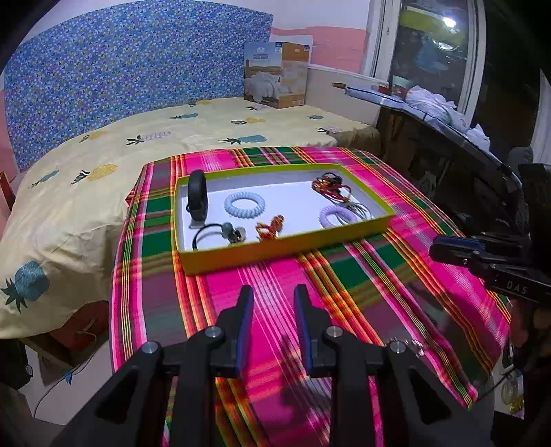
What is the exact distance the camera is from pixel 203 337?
74 millimetres

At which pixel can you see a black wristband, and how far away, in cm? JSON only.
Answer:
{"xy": [198, 199], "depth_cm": 22.5}

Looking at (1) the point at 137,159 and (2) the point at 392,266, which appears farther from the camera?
(1) the point at 137,159

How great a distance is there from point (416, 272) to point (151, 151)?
781 millimetres

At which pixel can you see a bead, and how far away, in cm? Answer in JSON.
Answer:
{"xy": [228, 228], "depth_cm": 23.1}

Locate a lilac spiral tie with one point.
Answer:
(336,217)

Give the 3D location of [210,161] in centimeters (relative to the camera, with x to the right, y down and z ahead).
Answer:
(-12.0, -14.7, 38.3)

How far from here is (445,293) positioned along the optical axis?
206mm

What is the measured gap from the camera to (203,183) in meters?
0.231

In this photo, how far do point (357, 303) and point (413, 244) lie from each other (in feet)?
0.526

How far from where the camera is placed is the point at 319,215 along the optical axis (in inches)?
11.10

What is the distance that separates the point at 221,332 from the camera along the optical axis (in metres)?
0.078

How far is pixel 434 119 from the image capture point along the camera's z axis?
17.26 inches

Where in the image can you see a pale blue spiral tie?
(245, 205)

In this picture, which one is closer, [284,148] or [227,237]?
[227,237]

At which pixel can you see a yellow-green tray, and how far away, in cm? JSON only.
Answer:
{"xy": [241, 256], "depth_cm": 20.3}

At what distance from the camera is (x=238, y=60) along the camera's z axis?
1173mm

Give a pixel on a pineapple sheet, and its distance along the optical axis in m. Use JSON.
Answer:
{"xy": [103, 155], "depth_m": 0.570}

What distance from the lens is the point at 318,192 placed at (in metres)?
0.333

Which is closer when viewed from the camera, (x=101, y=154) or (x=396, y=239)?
(x=396, y=239)

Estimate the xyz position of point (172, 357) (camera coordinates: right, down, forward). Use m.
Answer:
(-0.039, 0.048, 0.066)

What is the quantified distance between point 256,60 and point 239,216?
1.512 m

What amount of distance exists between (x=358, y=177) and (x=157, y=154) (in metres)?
0.588
